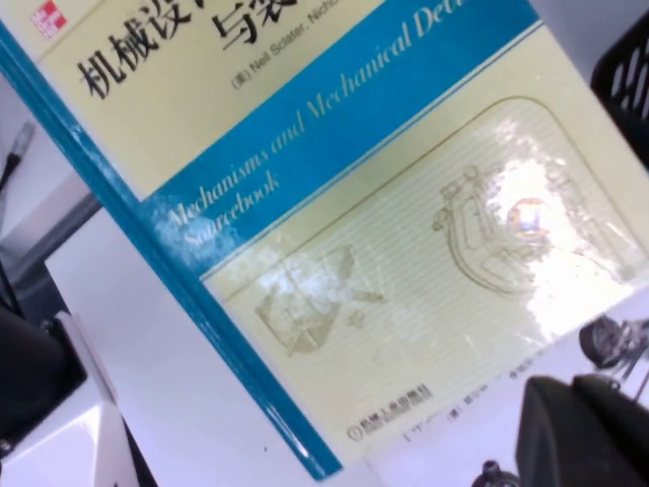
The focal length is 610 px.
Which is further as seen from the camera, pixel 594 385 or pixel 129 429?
pixel 129 429

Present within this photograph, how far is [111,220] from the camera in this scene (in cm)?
61.9

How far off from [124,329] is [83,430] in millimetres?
89

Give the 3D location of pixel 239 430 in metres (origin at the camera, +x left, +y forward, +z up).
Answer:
(0.059, 0.439, -0.124)

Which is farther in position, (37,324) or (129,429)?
(37,324)

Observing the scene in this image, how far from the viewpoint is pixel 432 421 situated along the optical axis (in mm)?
304

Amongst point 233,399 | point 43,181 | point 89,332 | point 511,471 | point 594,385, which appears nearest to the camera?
point 594,385

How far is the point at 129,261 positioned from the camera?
1.886ft

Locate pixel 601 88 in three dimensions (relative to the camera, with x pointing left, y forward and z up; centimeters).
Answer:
(-16.0, 35.5, 9.6)

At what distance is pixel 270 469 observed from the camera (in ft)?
1.361

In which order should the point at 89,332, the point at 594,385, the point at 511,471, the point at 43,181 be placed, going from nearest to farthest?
1. the point at 594,385
2. the point at 511,471
3. the point at 89,332
4. the point at 43,181

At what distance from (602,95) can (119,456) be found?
423 mm

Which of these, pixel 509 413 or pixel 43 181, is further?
pixel 43 181

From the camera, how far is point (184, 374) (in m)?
0.484

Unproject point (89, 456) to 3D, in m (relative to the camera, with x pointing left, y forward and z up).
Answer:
(0.178, 0.475, -0.153)

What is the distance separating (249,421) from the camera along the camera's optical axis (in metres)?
0.439

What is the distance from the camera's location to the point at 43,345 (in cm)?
50.9

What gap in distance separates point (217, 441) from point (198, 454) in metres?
0.017

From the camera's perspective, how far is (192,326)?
0.505m

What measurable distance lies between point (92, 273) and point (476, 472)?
42.6cm

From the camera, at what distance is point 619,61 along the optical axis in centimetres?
35.6

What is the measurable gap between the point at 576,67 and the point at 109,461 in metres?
0.475

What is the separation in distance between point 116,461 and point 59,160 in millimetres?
353
